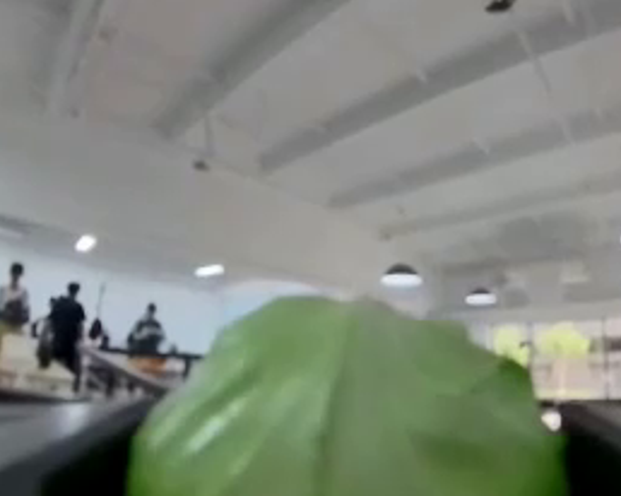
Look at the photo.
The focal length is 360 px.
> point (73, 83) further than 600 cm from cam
no
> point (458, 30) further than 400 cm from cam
no
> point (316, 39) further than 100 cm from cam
yes
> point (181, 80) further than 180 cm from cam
yes
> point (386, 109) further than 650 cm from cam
no
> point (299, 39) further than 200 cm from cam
yes
